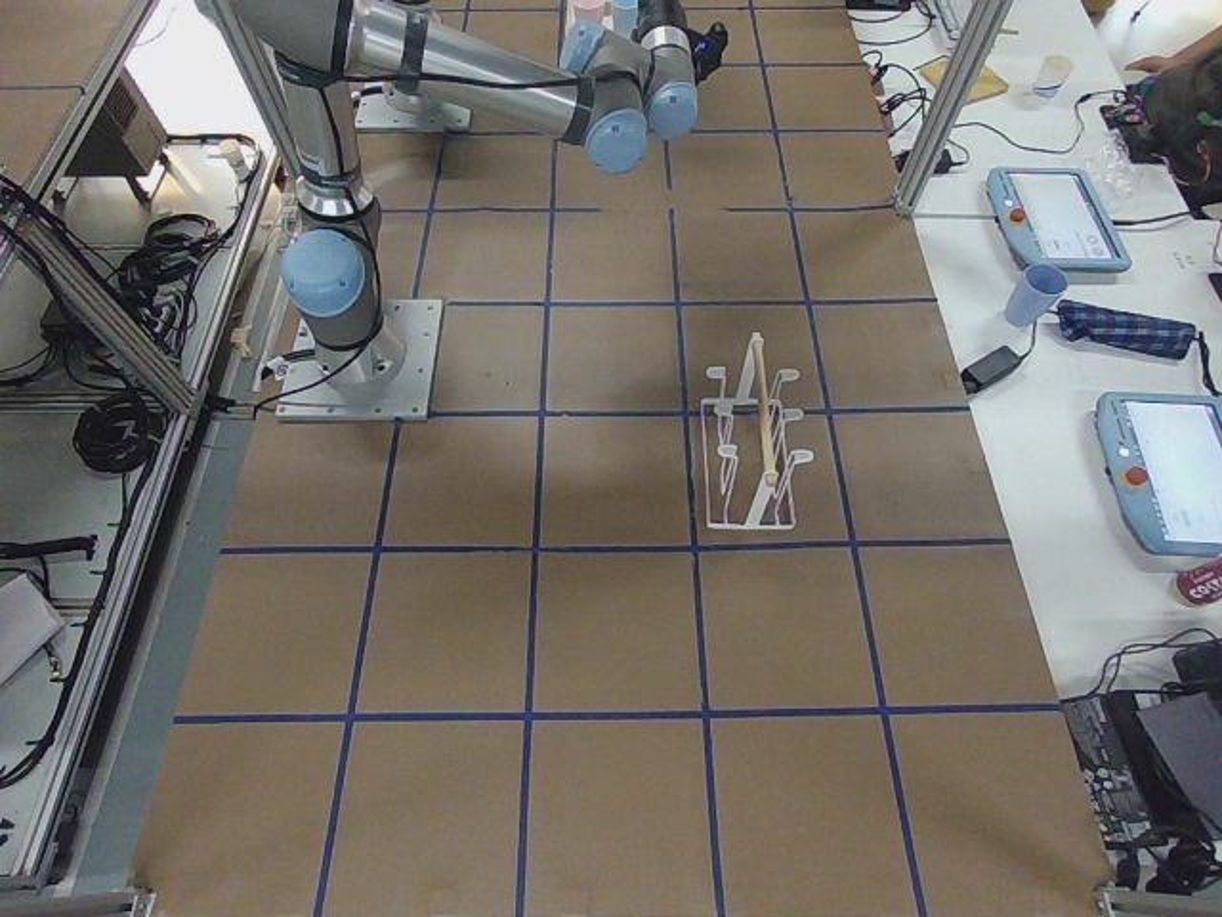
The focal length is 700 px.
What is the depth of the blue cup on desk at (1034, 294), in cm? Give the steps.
Edge pixels: (1008, 319), (1059, 268)
Real span ≈ 13.0 cm
Span in the image = √((1059 - 1008)² + (319 - 268)²) = 72 px
Depth = focal length × real span / span in the image = 700 × 13.0 / 72 = 126.4 cm
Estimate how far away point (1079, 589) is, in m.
1.103
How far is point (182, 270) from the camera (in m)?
2.204
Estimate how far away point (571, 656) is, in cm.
98.5
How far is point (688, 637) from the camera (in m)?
0.996
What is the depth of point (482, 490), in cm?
111.4
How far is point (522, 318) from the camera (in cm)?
128.5
